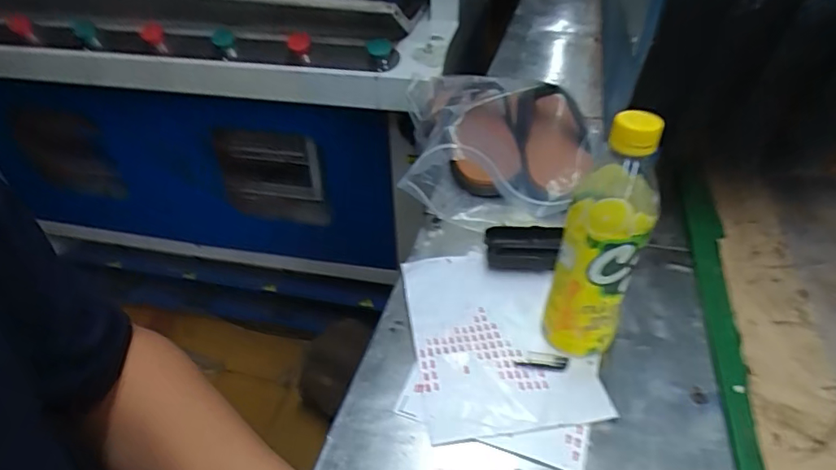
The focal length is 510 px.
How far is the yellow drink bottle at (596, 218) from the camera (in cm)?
40.1
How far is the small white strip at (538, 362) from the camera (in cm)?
43.8
